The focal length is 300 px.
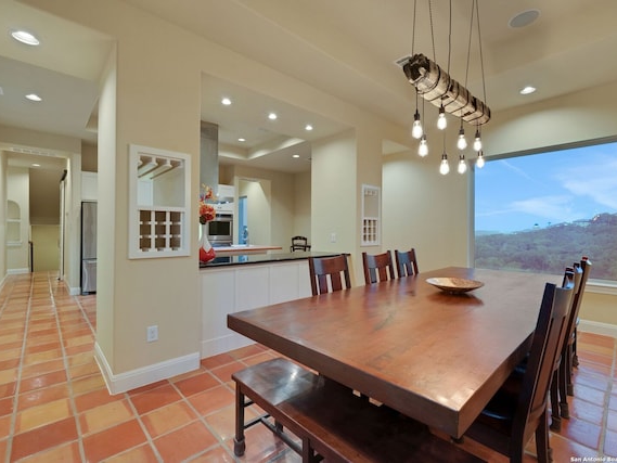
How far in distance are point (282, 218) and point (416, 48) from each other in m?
5.60

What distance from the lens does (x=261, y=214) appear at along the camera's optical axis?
8.39m

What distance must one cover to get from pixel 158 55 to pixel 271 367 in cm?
244

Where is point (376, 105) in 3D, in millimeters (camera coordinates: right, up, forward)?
(919, 1675, 3950)

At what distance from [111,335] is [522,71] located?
179 inches

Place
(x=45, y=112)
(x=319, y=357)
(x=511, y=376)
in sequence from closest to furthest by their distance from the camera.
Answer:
1. (x=319, y=357)
2. (x=511, y=376)
3. (x=45, y=112)

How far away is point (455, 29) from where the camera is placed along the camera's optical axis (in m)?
2.93

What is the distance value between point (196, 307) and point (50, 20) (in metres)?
2.26

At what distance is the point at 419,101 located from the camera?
390 centimetres

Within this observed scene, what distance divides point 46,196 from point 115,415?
9078mm

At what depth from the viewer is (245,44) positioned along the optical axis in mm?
2662

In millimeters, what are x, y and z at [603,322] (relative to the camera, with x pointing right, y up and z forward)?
(3415, -1054, 3348)

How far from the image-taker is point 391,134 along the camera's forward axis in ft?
15.0

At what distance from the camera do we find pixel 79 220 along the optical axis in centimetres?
539

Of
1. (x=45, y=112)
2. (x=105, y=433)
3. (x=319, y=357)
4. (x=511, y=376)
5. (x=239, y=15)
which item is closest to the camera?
(x=319, y=357)

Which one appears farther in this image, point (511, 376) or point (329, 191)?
point (329, 191)

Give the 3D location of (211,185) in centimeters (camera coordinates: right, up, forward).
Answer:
(-141, 67, 442)

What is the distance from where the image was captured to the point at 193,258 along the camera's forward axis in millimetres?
2563

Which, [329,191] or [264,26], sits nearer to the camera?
[264,26]

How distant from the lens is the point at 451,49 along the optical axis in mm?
3254

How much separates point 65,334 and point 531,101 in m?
6.24

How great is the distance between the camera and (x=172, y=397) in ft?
7.07

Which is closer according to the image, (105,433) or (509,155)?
(105,433)
